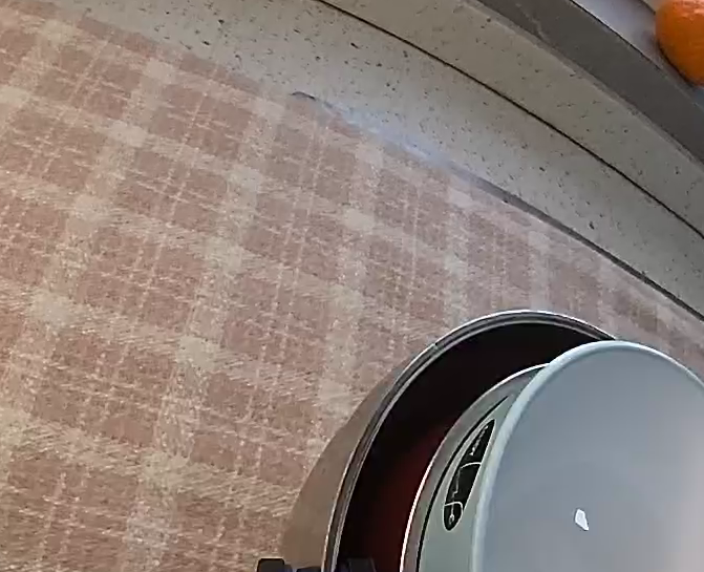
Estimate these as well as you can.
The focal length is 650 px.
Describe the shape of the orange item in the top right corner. It looks rounded, though part of it is cut off by the frame.
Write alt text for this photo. A pale bowl-like dish rests inside a metal pot on a pink and cream plaid surface, with a speckled ledge behind.
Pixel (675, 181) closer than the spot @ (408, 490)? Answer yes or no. No.
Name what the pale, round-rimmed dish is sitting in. A metal pot
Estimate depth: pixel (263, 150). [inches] Roughly 10.0 inches from the viewpoint.
